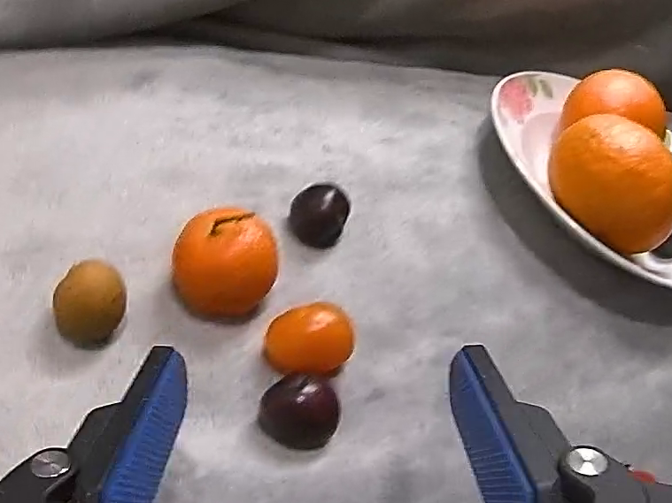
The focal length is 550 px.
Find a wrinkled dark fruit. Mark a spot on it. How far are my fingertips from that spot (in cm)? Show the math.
Where the fingertips would meet: at (318, 357), depth ≈ 13.1 cm
Wrinkled dark fruit: at (297, 408), depth ≈ 15.2 cm
Ahead = object depth - fingertip depth = 15.2 - 13.1 = 2.1 cm
Right of the fingertips ≈ -0.6 cm
Down from the fingertips ≈ 2.1 cm
Straight-line distance = √(ahead² + right² + down²) = √(2.1² + (-0.6)² + 2.1²) = 3.0 cm
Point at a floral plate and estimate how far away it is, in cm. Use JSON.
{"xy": [529, 101], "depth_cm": 30.9}
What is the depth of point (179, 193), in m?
0.22
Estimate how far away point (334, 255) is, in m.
0.22
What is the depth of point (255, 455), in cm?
15.1
